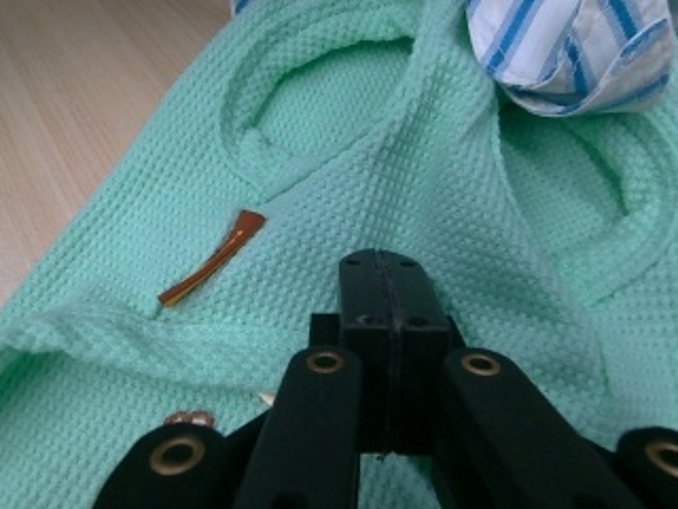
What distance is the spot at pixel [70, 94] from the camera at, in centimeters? 15.6 centimeters
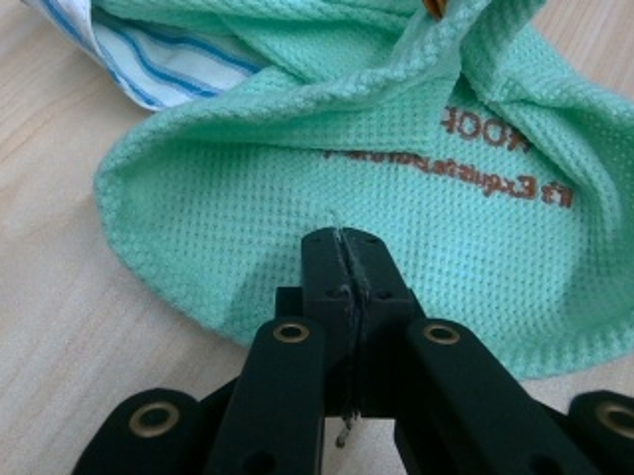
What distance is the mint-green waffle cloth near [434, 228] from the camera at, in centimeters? 10.2 centimeters
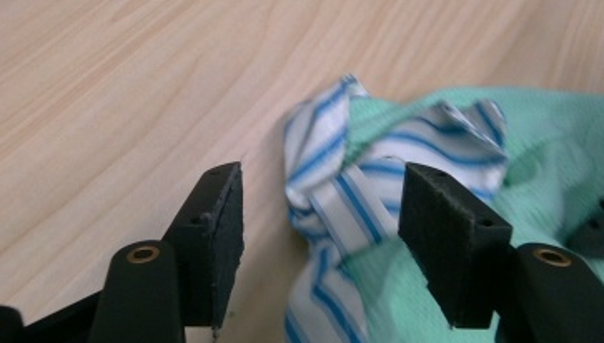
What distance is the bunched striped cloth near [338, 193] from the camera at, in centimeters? 12.8 centimeters
